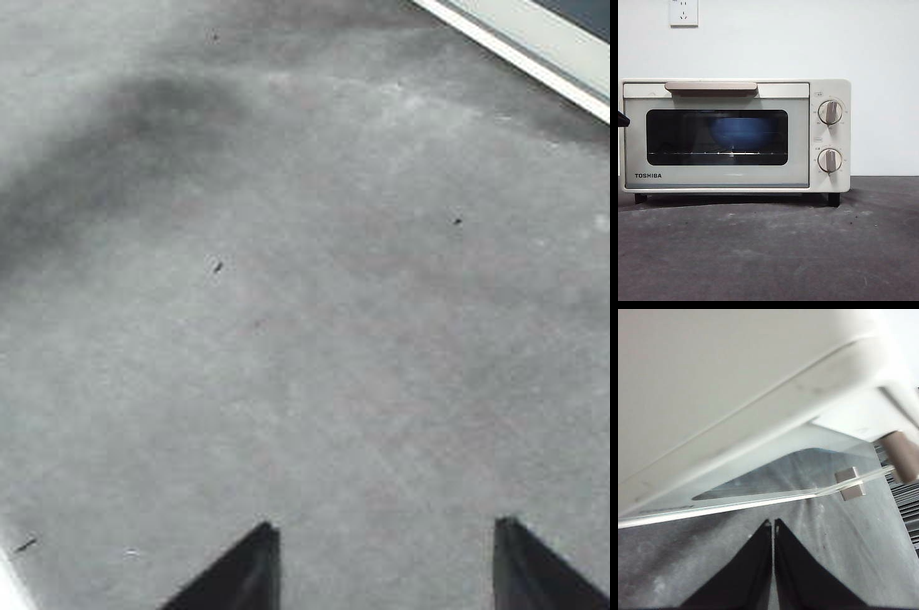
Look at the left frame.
From the camera's point of view, is point column 413, row 544 or point column 306, row 164 farther away? Point column 306, row 164
what is distance of point column 186, row 572 to the camera
[cm] Approximately 38.0 cm
Find the real distance, not the image one, between point column 322, row 17 and point column 186, row 572. [cm] Approximately 34.1 cm
What's the depth of point column 372, row 554 in this frame? [cm] Approximately 36.1 cm
Measure how much further back point column 99, row 21 is relative to point column 398, row 178. [cm] Approximately 14.5 cm
I'd like the distance from the camera to point column 322, row 17. [cm] Approximately 55.8 cm
